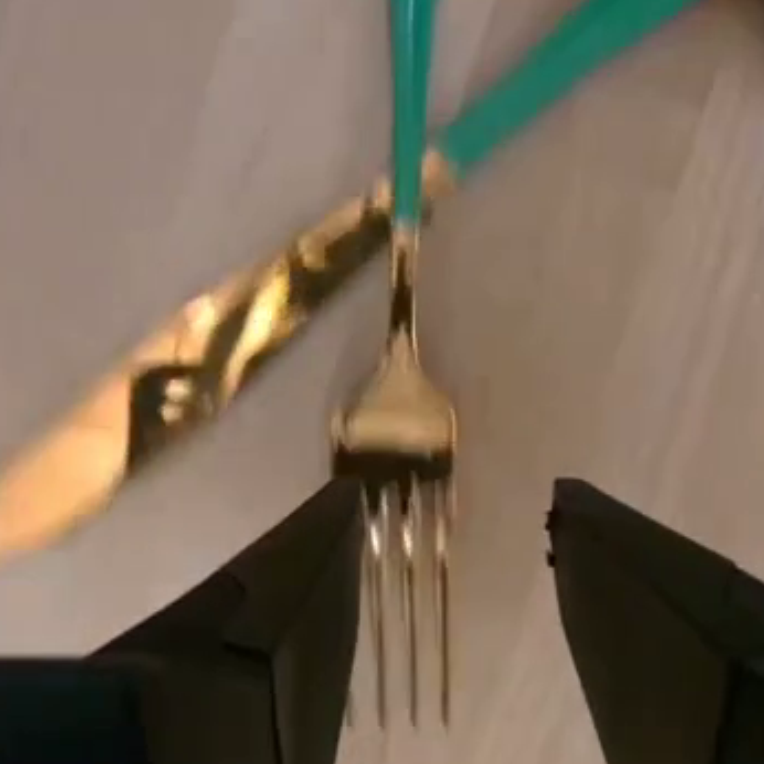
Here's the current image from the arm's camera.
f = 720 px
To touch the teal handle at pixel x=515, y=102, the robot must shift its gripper 0.012 metres right, 0.060 metres up and 0.051 metres forward.
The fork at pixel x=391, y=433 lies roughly 0.042 metres from the fingertips.
